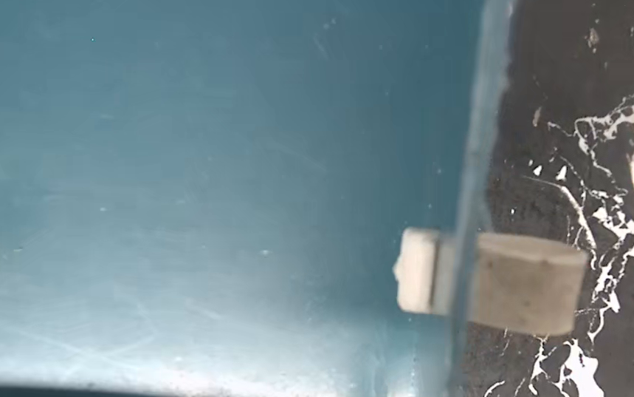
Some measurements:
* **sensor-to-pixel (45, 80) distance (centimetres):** 14.3
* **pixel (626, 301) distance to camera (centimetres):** 22.4
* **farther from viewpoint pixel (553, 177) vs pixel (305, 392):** pixel (553, 177)
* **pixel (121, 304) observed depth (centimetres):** 14.9
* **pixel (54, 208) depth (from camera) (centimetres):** 14.7
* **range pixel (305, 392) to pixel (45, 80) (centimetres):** 10.3
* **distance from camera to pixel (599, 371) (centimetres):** 22.9
